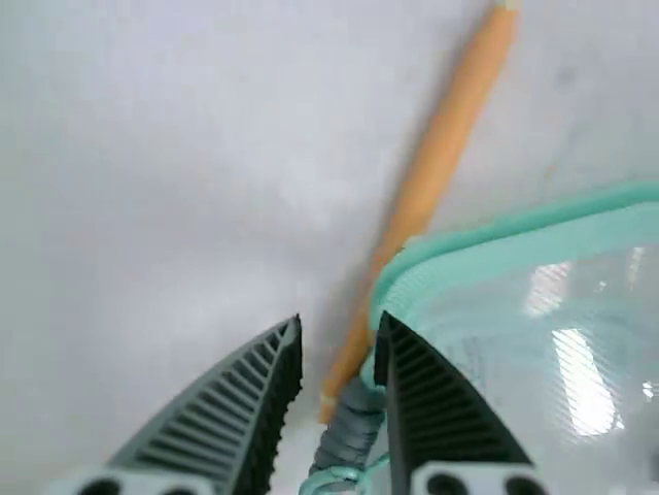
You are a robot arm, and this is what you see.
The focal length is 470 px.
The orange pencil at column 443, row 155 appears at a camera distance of 14 cm.
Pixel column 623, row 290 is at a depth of 16 cm.
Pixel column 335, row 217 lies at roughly 15 cm from the camera.
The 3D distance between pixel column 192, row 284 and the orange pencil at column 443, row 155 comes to 9 cm.
